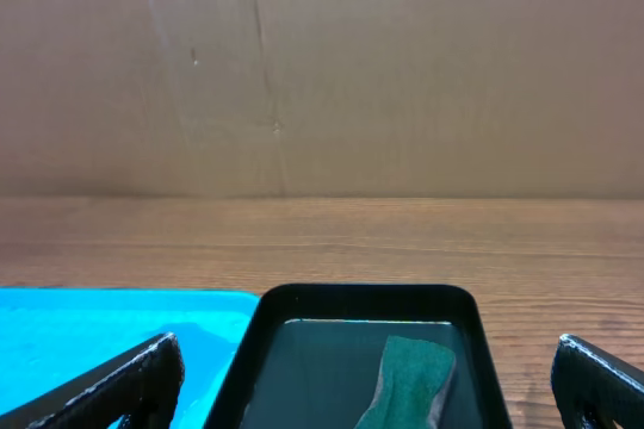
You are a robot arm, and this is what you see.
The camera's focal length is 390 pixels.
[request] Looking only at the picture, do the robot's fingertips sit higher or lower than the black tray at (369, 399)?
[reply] higher
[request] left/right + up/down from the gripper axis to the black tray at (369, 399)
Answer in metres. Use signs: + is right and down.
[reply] (0.002, 0.179)
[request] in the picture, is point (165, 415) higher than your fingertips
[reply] no
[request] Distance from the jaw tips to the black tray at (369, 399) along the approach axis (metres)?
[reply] 0.135
